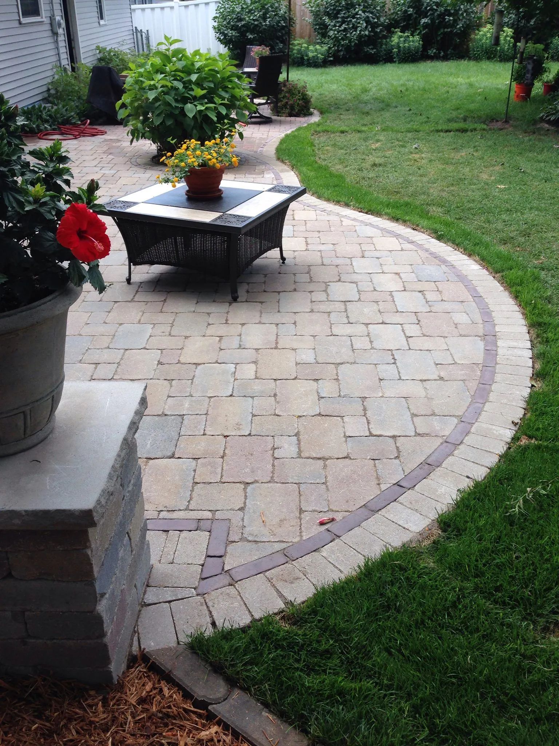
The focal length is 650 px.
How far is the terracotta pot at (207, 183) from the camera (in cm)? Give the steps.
Edge pixels: (183, 179), (222, 179)
Physical size ~ 28.3 cm
Apparent size = 222 - 183 = 39 px
Depth = focal length * physical size / apparent size = 650 * 28.3 / 39 = 471.7 cm
